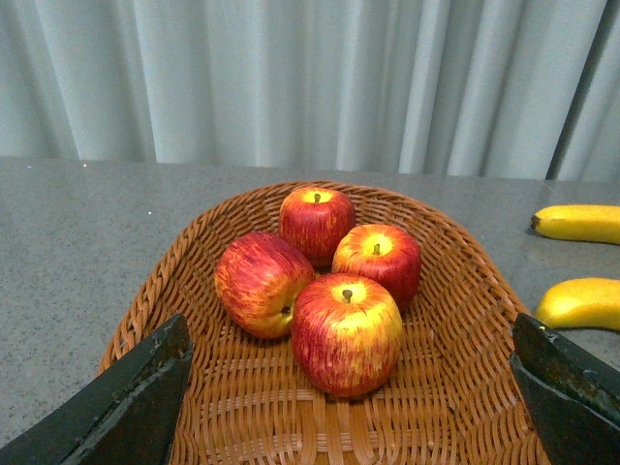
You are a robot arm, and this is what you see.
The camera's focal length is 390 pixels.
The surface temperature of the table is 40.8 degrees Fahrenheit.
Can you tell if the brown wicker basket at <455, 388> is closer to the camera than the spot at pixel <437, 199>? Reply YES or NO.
YES

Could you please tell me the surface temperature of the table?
The surface temperature of the table is 40.8 degrees Fahrenheit.

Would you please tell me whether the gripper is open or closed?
The gripper is open, with its two fingers wide apart.

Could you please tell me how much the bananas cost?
Sorry, the photo can't tell me that.

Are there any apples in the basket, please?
Yes, there are.

